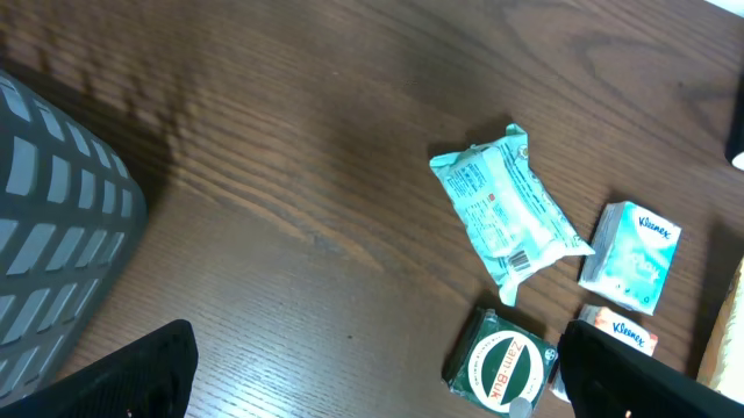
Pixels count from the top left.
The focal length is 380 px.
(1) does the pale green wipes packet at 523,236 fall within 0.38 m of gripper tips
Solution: Yep
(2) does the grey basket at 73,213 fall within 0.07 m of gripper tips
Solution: Nope
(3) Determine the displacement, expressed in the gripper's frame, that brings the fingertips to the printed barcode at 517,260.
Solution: Right 0.104 m, down 0.081 m and forward 0.158 m
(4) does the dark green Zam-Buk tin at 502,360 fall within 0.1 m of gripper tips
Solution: Nope
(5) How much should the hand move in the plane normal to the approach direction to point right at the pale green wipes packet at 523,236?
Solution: Right 0.107 m and down 0.065 m
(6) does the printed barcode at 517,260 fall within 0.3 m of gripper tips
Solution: Yep
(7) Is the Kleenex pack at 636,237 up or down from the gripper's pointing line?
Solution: Down
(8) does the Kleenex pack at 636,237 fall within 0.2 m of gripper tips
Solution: Nope
